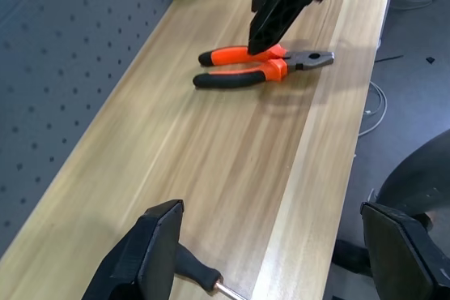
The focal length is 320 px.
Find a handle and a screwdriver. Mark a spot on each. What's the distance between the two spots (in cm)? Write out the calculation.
Handle: at (233, 54), depth ≈ 36.5 cm
Screwdriver: at (190, 267), depth ≈ 25.8 cm
Gap in the image plane ≈ 22.1 cm
Depth gap = 36.5 - 25.8 = 10.7 cm
Total distance = √(gap in the image plane² + depth gap²) = √(22.1² + 10.7²) = 24.6 cm
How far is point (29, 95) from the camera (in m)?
0.285
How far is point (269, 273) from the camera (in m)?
0.258
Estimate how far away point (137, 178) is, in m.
0.317
